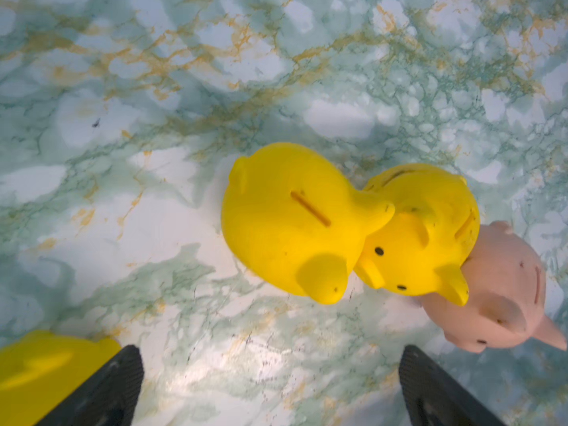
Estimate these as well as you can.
Compared with the fingertips, the pink piggy bank sits off to the side by 0.21 m to the right.
To be level with the pink piggy bank, the gripper must still advance 0.11 m.
